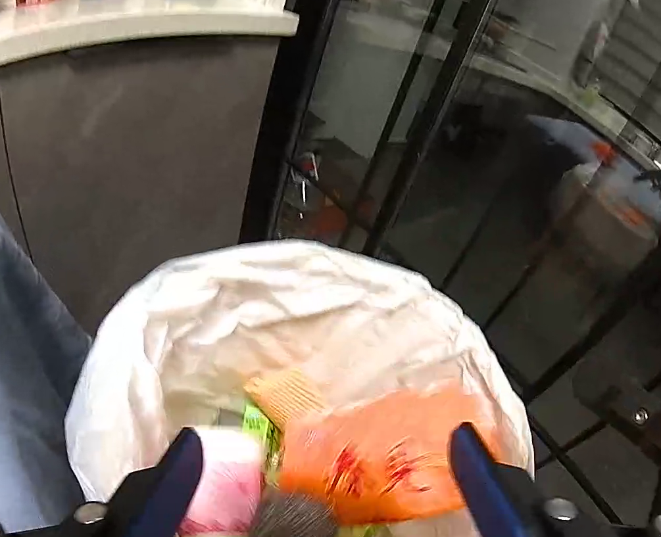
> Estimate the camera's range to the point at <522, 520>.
~2.5 inches.
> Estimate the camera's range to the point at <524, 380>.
~23.5 inches.
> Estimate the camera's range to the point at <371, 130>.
~29.4 inches.
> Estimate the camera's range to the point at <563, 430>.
~21.2 inches.
